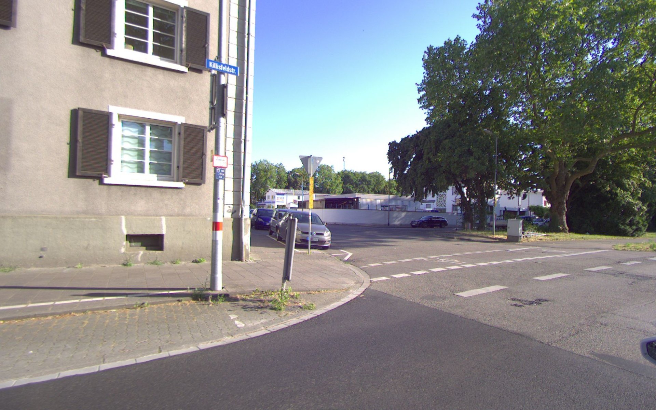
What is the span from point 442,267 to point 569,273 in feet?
9.76

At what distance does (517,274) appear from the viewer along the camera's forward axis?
7889mm

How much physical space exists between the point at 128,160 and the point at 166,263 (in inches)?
103

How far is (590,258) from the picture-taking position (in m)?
11.5

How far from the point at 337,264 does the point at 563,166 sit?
2682 cm

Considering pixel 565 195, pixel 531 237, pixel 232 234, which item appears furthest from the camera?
pixel 565 195

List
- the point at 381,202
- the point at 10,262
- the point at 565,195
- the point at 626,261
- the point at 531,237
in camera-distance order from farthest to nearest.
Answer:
the point at 381,202 → the point at 565,195 → the point at 531,237 → the point at 626,261 → the point at 10,262

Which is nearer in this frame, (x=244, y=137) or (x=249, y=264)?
(x=249, y=264)

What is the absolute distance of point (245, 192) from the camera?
934 cm

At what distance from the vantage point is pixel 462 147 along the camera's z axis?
23.1 metres

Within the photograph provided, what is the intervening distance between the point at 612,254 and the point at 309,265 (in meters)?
11.9

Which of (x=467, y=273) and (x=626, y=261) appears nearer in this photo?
(x=467, y=273)

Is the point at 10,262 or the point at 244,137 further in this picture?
the point at 244,137

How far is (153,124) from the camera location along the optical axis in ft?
27.6

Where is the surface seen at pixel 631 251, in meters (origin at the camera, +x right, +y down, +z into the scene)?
(12.48, 1.75, 13.94)

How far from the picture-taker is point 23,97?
6.93 m

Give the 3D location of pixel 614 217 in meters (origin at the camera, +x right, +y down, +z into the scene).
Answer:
(24.77, 0.83, 29.32)

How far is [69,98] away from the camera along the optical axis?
7361mm

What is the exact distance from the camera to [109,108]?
768cm

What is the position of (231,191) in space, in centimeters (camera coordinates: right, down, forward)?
(-269, -42, 916)

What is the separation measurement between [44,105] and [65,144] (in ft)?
2.76

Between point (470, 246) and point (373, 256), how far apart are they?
5.39m

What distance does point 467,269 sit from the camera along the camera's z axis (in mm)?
8717
